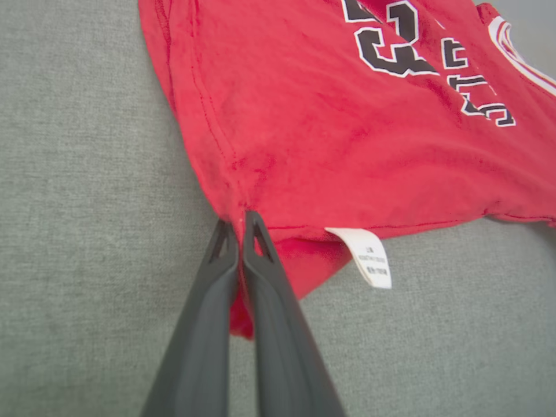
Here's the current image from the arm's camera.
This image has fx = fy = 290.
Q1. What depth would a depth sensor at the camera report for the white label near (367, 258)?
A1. 120 millimetres

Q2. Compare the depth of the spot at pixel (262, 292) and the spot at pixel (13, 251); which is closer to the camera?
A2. The spot at pixel (262, 292)

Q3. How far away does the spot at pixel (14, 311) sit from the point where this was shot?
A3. 103 millimetres

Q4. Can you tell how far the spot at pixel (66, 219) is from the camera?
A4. 119 millimetres

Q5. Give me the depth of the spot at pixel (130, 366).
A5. 117 millimetres

